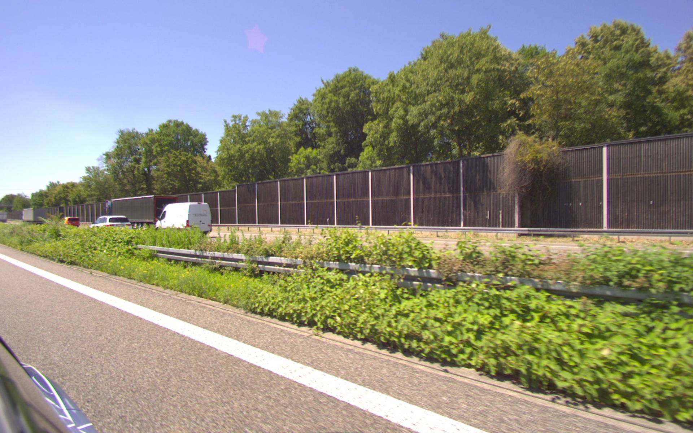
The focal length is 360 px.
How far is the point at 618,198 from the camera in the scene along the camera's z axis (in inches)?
793

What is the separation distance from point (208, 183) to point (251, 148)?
18.4 meters

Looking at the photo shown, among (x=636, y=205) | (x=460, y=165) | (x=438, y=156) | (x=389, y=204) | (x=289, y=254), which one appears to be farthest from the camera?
(x=438, y=156)

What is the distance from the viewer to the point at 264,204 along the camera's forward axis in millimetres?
40095

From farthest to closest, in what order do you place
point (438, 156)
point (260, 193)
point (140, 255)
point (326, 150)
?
point (326, 150) > point (260, 193) > point (438, 156) > point (140, 255)

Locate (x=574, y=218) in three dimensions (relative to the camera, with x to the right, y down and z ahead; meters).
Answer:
(14.04, 0.18, 21.68)

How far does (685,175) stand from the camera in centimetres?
1817

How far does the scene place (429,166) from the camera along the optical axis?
27.1m

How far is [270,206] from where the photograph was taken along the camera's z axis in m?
39.4

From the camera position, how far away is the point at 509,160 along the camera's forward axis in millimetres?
22515

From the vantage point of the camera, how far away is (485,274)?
4589mm

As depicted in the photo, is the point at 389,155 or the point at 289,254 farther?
the point at 389,155

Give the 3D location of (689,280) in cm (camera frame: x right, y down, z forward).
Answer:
(335, 61, 346)

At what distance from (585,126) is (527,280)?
29805 millimetres

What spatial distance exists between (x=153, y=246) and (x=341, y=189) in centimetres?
2253

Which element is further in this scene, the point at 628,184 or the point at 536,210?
the point at 536,210

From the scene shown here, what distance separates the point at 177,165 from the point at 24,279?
46.6m

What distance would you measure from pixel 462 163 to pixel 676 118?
16.0 metres

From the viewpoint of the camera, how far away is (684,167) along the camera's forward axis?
59.7 ft

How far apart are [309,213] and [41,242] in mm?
21068

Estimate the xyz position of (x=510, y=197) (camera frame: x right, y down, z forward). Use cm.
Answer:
(1070, -110, 2269)

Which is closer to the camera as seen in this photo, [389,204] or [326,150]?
[389,204]

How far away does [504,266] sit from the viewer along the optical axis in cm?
445
